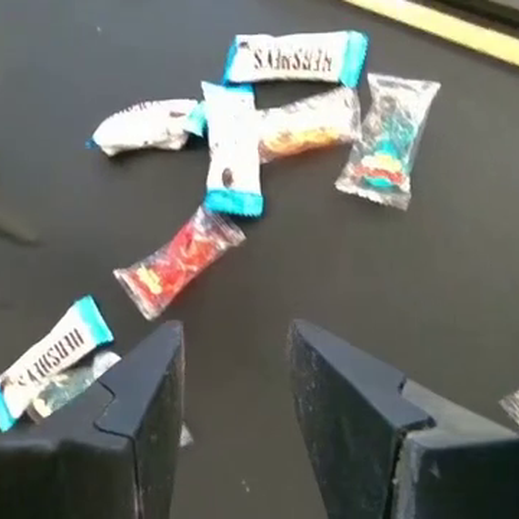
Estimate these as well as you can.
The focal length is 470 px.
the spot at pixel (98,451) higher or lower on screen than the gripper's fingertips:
Lower
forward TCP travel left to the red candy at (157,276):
7 inches
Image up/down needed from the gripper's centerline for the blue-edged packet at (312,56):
Up
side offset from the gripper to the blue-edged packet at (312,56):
2 inches right
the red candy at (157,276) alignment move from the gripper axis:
1 inch left, 2 inches down
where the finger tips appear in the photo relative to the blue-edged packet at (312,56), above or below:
Below
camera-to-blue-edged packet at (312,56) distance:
11 inches
